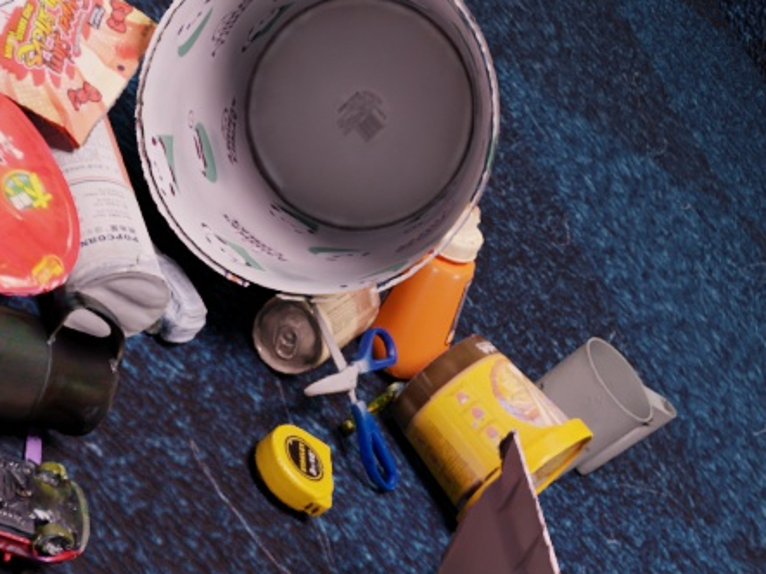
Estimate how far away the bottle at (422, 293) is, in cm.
121.1
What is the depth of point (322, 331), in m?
1.13
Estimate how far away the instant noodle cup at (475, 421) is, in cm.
119.3
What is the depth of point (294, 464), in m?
1.03
